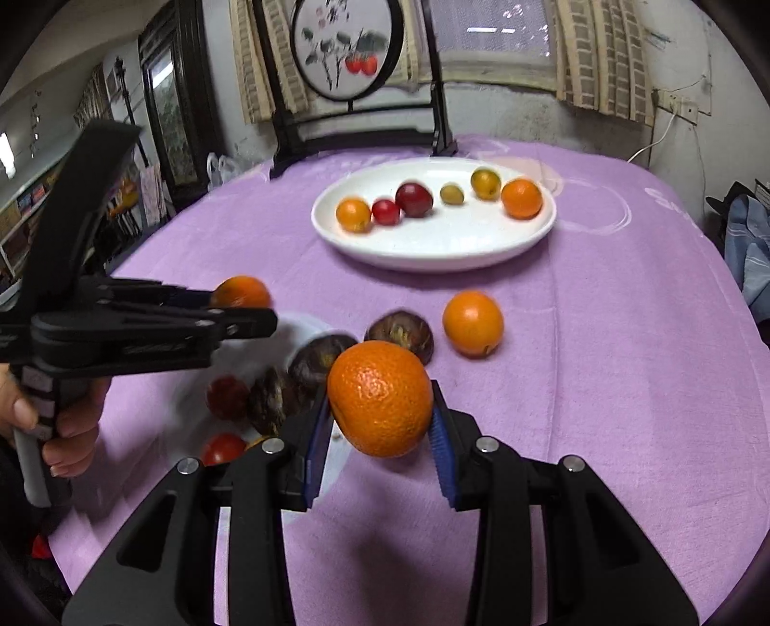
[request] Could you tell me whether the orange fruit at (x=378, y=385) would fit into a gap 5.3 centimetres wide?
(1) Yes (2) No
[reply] (1) Yes
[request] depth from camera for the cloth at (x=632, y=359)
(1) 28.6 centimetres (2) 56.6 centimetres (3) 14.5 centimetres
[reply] (3) 14.5 centimetres
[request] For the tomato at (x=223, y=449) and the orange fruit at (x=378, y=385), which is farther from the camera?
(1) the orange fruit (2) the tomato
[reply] (2) the tomato
